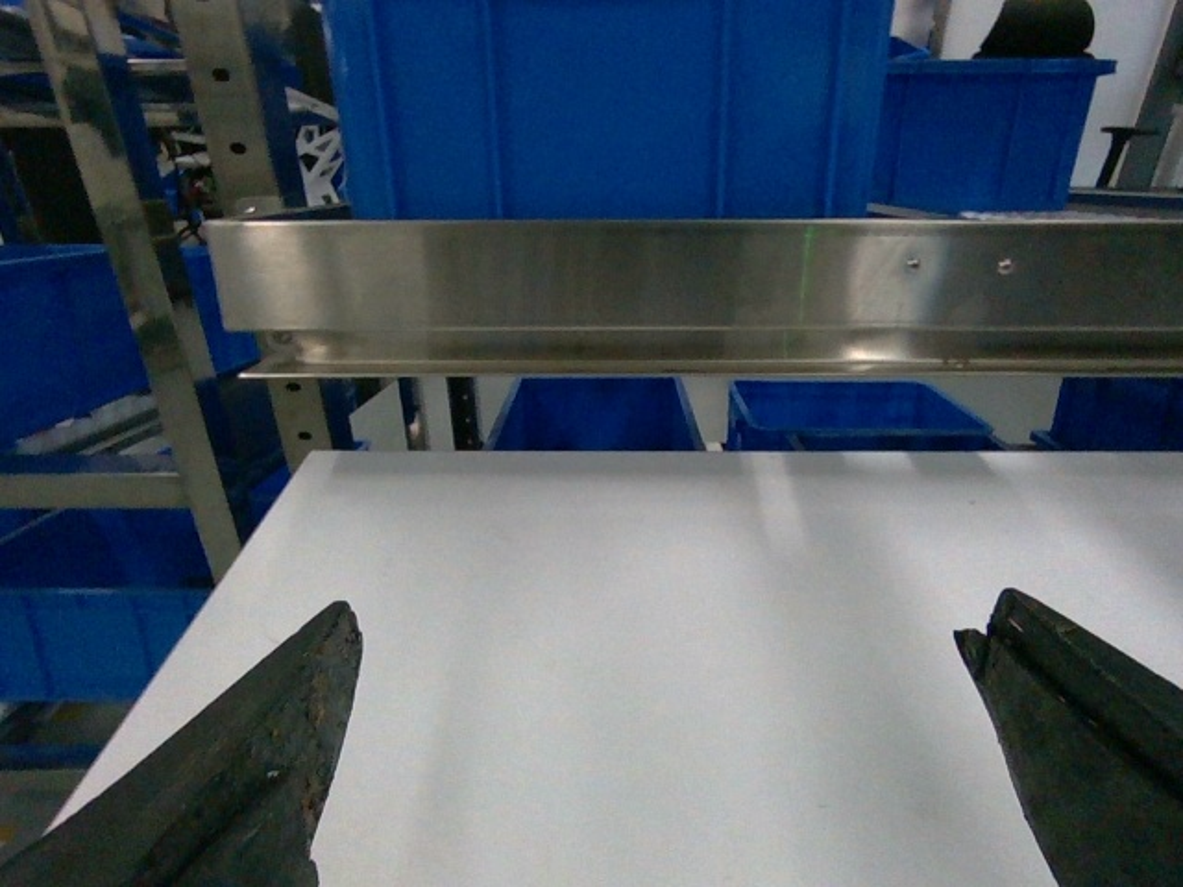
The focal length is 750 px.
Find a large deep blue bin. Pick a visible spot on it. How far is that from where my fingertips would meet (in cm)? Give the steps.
Where the fingertips would meet: at (675, 628), depth ≈ 10.0 cm
Large deep blue bin: at (592, 111), depth ≈ 44.2 cm
Forward = object depth − fingertip depth = 44.2 − 10.0 = 34.2 cm
Right of the fingertips ≈ -1.9 cm
Down from the fingertips ≈ -22.8 cm
Straight-line distance = √(forward² + right² + down²) = √(34.2² + (-1.9)² + (-22.8)²) = 41.1 cm
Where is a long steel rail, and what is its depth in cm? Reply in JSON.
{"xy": [703, 292], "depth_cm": 46.9}
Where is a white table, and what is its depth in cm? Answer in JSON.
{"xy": [647, 629], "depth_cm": 41.0}
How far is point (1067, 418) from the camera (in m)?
1.112
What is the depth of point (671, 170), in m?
0.454
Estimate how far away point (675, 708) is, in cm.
36.1
